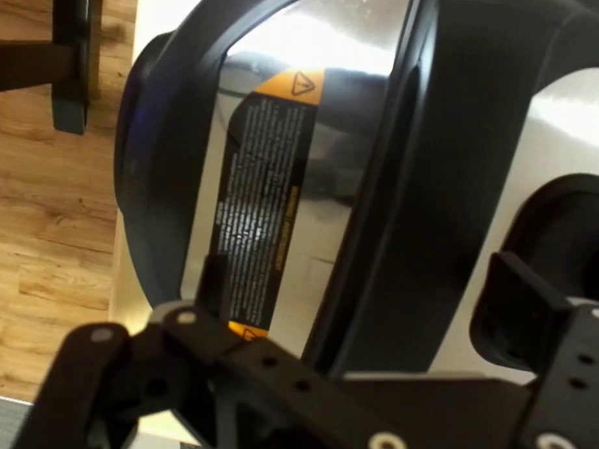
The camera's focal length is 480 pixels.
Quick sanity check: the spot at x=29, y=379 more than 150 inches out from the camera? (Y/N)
N
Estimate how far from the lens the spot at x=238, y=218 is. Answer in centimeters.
21.0 centimeters
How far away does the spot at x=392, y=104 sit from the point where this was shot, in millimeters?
178 millimeters
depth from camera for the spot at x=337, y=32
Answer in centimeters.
18.2 centimeters
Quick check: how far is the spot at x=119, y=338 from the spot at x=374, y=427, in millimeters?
60 millimeters
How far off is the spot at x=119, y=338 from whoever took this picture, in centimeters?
10.4 centimeters
